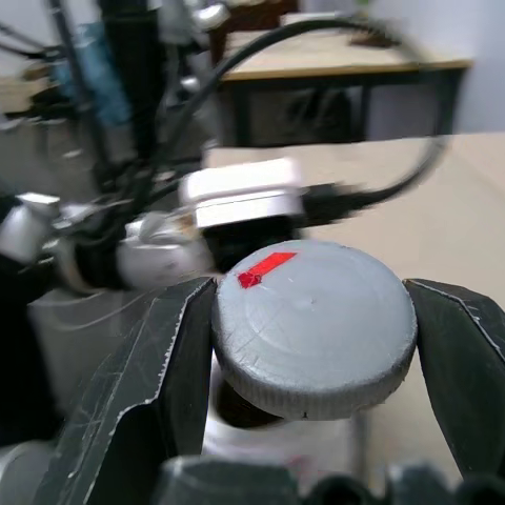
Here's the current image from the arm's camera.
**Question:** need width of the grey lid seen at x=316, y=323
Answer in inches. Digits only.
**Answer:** 1.7

